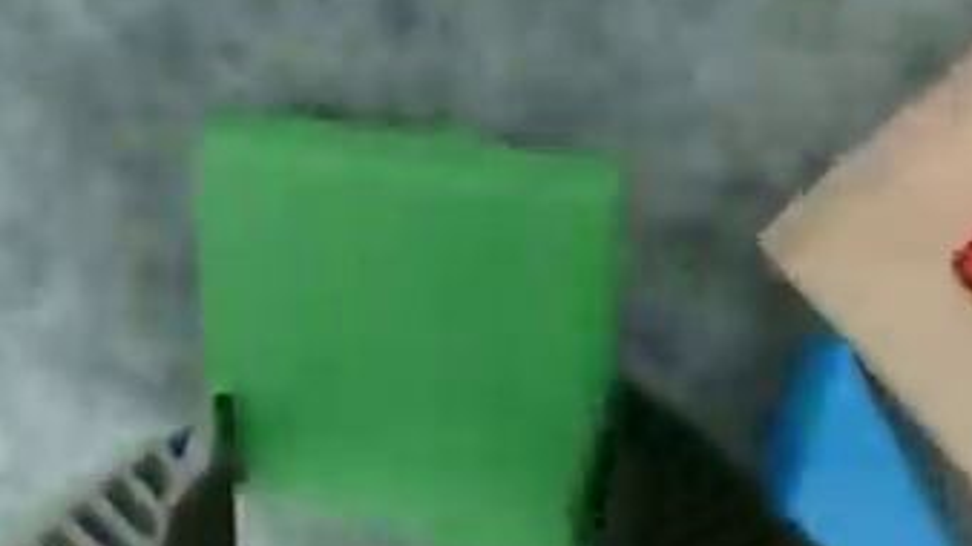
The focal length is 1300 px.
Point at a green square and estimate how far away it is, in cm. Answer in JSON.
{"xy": [412, 303], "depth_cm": 10.6}
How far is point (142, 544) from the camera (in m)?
0.102
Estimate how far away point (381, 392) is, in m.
0.110
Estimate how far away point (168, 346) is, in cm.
12.3
